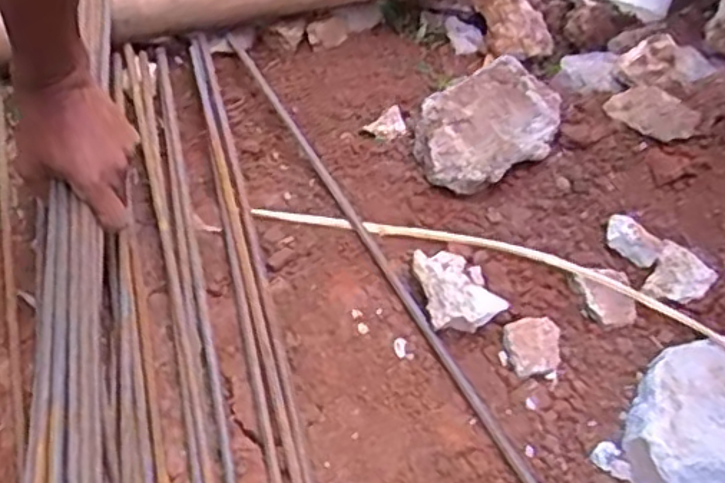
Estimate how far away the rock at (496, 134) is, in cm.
62.6
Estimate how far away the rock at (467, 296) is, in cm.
56.1
